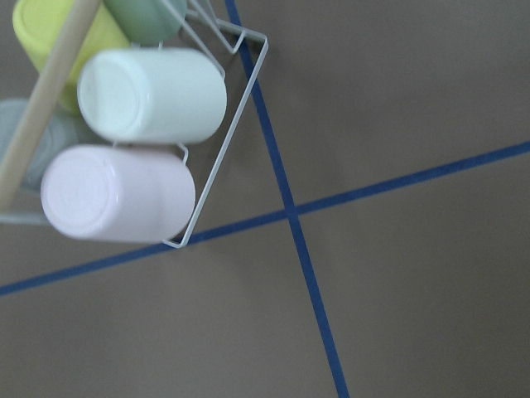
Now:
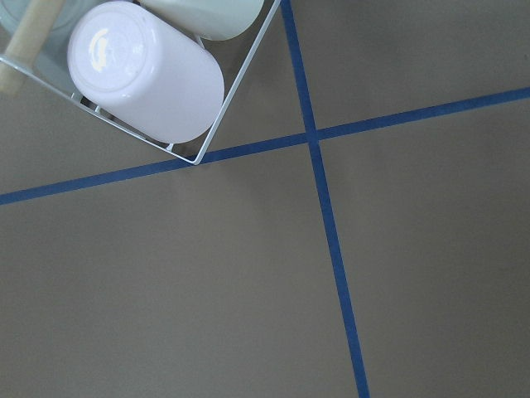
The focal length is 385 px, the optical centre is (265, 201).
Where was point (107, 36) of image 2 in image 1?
[72, 179]
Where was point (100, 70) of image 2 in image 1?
[70, 209]
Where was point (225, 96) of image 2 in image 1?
[206, 180]
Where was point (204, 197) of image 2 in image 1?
[192, 278]
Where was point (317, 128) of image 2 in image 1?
[296, 203]
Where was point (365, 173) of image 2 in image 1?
[345, 245]
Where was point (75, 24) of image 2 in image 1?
[47, 163]
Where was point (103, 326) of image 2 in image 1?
out of view
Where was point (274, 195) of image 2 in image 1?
[259, 271]
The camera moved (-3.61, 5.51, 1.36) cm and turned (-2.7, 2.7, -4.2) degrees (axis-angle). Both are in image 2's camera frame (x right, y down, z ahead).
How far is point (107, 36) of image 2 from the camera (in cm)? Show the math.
Match in image 1: (72, 179)
Lens distortion: small
Corrected for the turn = (72, 179) rotated by (2.7, -2.7, 4.2) degrees = (51, 145)
Parallax in y = 145 - 36 = 109 px
Pixels from centre = 145 - 201 = -56 px
Depth = (focal length * move down - pixels from centre * move ahead) / parallax = (385 * 5.51 - (-56) * 1.36) / 109 = (2121.35 - (-76.16)) / 109 = 2197.51 / 109 = 20.2 cm
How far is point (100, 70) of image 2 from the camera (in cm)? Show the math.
Match in image 1: (70, 209)
Lens distortion: small
Corrected for the turn = (70, 209) rotated by (2.7, -2.7, 4.2) degrees = (47, 175)
Parallax in y = 175 - 70 = 105 px
Pixels from centre = 175 - 201 = -26 px
Depth = (focal length * move down - pixels from centre * move ahead) / parallax = (385 * 5.51 - (-26) * 1.36) / 105 = (2121.35 - (-35.36)) / 105 = 2156.71 / 105 = 20.5 cm
